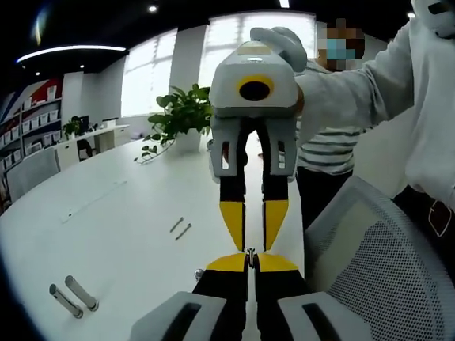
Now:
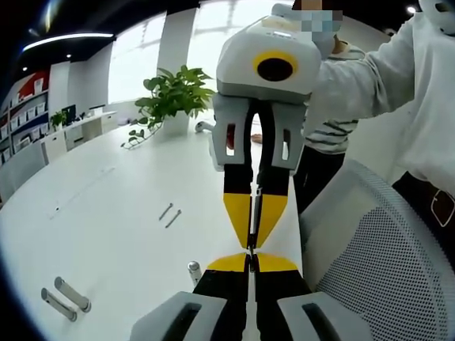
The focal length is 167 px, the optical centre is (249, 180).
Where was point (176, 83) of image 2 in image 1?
[187, 101]
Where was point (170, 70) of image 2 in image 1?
[182, 88]
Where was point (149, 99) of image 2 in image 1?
[162, 116]
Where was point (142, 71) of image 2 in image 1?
[154, 87]
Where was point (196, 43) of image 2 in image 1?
[207, 61]
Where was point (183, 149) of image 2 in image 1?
[195, 166]
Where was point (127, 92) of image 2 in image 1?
[140, 106]
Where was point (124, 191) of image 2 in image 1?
[137, 203]
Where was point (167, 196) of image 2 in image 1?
[178, 210]
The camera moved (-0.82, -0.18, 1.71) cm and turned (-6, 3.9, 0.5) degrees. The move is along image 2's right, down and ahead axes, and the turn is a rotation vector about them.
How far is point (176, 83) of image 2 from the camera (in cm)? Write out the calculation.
Match in image 1: (187, 101)
Lens distortion: too large to triangulate
Estimated depth ≈ 66.1 cm
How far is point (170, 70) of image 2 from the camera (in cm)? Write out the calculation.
Match in image 1: (182, 88)
Lens distortion: too large to triangulate
Estimated depth ≈ 210.3 cm
